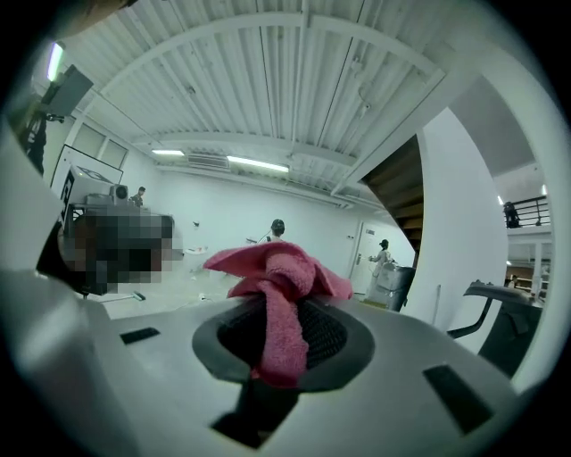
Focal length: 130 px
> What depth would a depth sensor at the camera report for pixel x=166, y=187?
Pixel x=166, y=187 sits about 3.76 meters away.
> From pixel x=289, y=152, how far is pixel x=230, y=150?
Roughly 1.51 meters in a straight line.
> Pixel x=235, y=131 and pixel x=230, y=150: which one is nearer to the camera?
Pixel x=235, y=131, by the look of it.
